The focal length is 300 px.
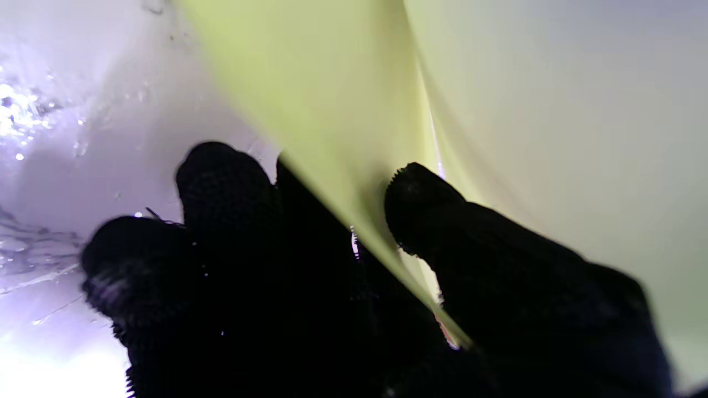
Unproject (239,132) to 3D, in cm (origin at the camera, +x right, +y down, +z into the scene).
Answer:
(-4.6, -3.0, 13.0)

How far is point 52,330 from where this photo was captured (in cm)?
9.6

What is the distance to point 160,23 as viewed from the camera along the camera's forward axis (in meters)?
0.097

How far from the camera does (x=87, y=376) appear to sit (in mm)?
107

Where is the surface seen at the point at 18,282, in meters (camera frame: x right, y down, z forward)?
(-0.096, 0.023, 0.086)

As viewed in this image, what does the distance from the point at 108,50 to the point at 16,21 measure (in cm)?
2.0

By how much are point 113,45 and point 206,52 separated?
0.029 metres

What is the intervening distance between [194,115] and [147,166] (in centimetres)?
2.5

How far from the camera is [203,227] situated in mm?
78

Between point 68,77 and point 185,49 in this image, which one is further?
point 185,49

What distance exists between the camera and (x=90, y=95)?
0.089 m

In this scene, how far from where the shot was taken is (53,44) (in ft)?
0.262

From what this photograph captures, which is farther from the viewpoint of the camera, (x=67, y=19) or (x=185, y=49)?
(x=185, y=49)

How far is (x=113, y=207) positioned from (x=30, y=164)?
24 mm

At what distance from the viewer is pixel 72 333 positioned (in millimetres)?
100

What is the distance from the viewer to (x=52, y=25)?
79 mm
